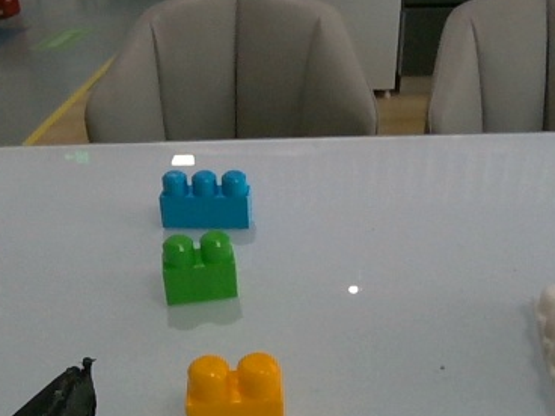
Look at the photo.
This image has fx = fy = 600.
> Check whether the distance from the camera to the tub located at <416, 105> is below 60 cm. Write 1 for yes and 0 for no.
Tub not visible.
> How much distance separates the camera from the spot at pixel <355, 71>?
About 99.4 cm.
> farther from camera: the spot at pixel <409, 300> than the spot at pixel <175, 127>? Write 1 for yes and 0 for no.
0
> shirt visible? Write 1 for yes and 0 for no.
0
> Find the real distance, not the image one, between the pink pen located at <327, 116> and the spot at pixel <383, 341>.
No pink pen visible.
> Of the yellow block located at <236, 400> and the spot at pixel <337, 302>, which sits deeper in the scene?
The spot at pixel <337, 302>.
